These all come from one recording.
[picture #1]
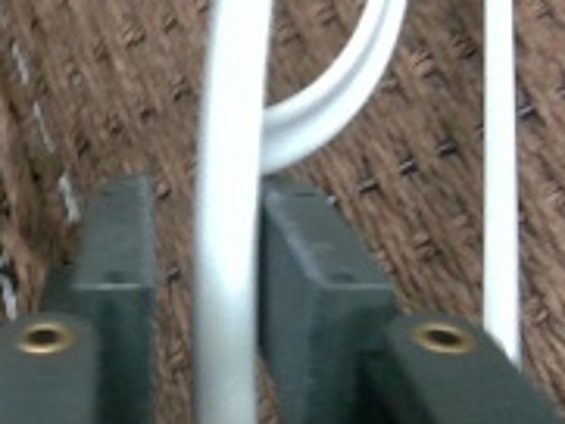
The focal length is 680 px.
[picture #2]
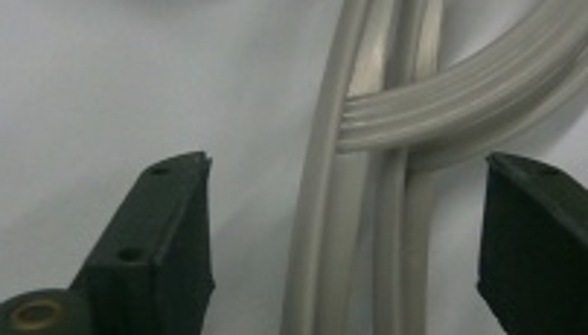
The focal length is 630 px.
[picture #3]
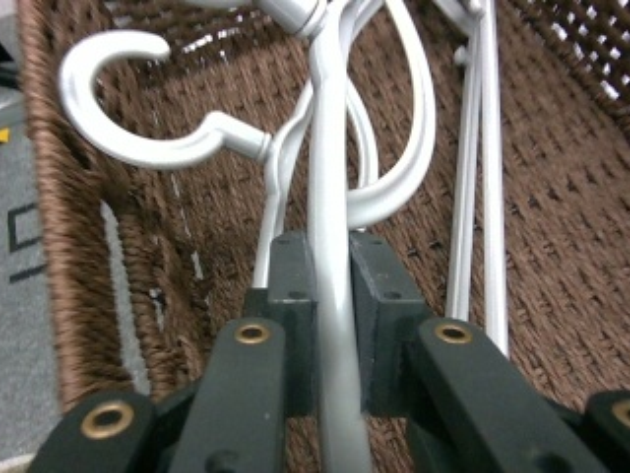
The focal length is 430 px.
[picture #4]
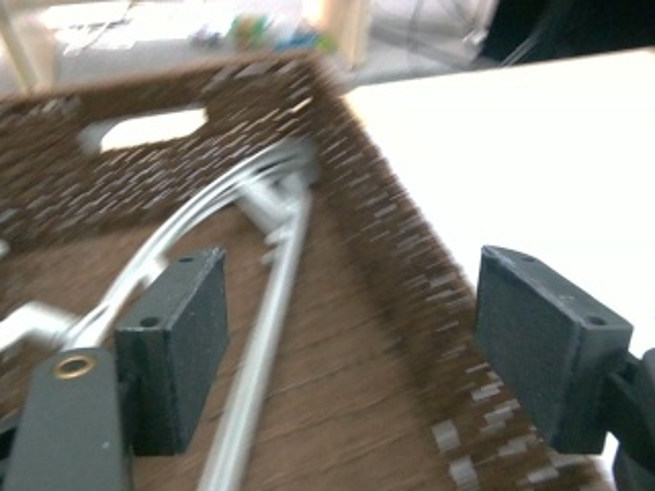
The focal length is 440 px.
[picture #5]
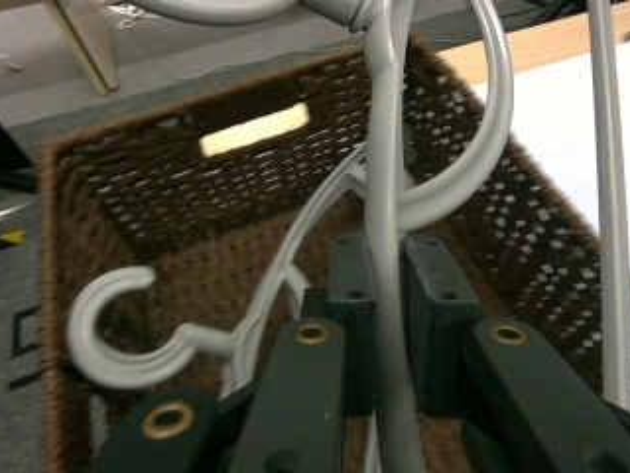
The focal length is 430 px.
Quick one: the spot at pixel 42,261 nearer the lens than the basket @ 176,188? yes
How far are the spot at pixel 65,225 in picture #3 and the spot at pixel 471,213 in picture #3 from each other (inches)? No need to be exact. about 7 in
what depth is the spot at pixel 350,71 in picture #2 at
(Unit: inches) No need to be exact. about 4 in
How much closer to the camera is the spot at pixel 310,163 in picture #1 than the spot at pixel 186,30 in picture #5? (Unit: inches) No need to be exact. 66 in
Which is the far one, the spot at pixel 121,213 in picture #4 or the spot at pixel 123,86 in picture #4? the spot at pixel 121,213 in picture #4
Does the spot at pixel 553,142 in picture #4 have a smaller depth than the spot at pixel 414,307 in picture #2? no
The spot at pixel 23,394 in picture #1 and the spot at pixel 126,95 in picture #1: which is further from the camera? the spot at pixel 126,95 in picture #1
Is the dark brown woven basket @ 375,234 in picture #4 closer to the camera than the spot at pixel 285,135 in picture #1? no
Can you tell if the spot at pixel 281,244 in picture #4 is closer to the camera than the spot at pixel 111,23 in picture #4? yes
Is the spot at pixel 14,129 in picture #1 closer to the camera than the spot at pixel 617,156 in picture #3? yes
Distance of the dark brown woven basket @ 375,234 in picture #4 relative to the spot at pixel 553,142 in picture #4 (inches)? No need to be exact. about 12 in
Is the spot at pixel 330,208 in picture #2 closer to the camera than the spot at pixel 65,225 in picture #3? yes
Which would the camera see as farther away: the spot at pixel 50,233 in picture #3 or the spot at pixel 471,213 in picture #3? the spot at pixel 471,213 in picture #3
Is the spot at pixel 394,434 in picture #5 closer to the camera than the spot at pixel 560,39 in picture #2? yes
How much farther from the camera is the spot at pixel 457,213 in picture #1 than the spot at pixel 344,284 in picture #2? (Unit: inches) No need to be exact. 4 in
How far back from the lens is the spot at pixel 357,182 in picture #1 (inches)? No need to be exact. about 8 in
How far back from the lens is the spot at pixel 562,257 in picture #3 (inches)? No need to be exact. about 8 in
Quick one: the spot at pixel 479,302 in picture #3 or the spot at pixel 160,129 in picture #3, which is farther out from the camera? the spot at pixel 160,129 in picture #3
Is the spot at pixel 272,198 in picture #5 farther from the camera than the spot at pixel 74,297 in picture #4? yes
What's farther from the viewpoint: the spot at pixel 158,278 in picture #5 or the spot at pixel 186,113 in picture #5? the spot at pixel 158,278 in picture #5
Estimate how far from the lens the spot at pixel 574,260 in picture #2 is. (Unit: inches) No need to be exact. about 3 in
